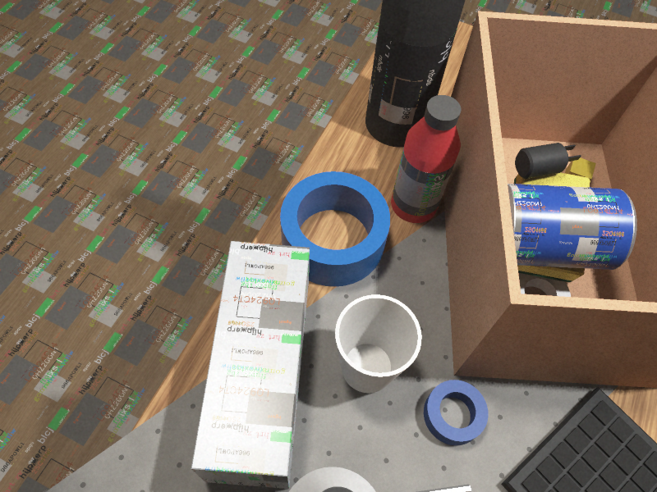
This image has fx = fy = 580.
1. Tell me: the box at (254, 368) or the bottle at (427, 161), which is nearer the camera?
The box
2. Tell me: the point at (411, 179) or the can at (572, 225), which is nearer the camera?
The can at (572, 225)
3. Tell me: the point at (469, 248) or the point at (198, 289), which is nearer the camera?
The point at (469, 248)
4. Tell me: the point at (363, 216) or the point at (120, 401), which is nearer the camera?
The point at (363, 216)
5. Say the depth of the point at (622, 213). (Unit: mm)
498 mm
6. What is the true 3D distance from the bottle at (427, 161) to the box at (254, 368)? (Unit: mm)
243 mm
